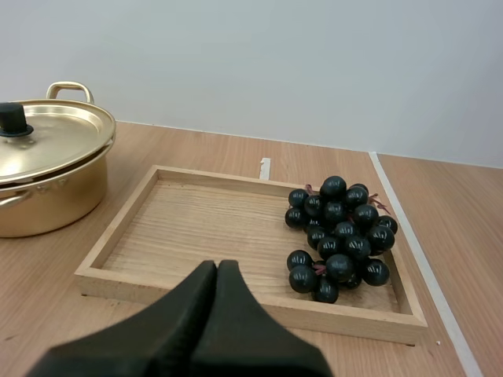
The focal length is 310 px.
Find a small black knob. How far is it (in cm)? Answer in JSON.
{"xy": [12, 119], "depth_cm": 26.8}
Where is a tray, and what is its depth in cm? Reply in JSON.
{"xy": [184, 217], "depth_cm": 30.8}
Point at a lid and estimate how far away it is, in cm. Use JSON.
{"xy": [49, 133], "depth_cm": 28.6}
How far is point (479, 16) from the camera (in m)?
0.363
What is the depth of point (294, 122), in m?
0.464
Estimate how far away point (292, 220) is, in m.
0.293
